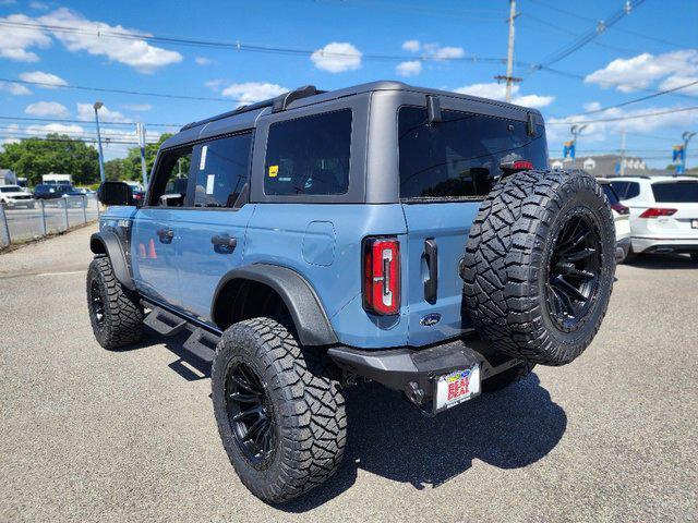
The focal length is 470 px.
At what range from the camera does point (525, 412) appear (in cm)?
343

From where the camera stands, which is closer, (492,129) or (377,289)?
(377,289)

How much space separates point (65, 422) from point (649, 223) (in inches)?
375

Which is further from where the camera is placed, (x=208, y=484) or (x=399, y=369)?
(x=208, y=484)

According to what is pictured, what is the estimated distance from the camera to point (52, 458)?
2830 millimetres

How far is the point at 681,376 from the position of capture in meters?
4.01

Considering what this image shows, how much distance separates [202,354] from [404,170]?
178 centimetres

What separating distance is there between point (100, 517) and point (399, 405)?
2030 mm

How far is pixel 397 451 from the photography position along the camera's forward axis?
293 centimetres

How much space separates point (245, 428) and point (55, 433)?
4.77 ft

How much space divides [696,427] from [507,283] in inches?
88.2

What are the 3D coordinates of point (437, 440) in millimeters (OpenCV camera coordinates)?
(580, 1171, 3059)

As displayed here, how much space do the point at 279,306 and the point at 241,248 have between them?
442 mm

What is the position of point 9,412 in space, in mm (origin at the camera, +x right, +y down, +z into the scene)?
(-2471, 1099, 3408)

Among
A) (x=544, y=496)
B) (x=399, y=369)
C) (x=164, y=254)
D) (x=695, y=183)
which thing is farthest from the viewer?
(x=695, y=183)

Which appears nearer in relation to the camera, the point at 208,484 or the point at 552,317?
the point at 552,317

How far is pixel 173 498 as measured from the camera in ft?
8.13

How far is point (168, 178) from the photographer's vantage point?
4.05m

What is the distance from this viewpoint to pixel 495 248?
2.08 metres

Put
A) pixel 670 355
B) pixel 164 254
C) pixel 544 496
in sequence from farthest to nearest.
pixel 670 355 > pixel 164 254 > pixel 544 496

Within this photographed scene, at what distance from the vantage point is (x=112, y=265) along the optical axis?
428 cm

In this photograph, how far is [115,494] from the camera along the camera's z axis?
8.22 feet

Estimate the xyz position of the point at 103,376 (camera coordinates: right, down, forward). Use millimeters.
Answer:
(-2134, 998, 4066)
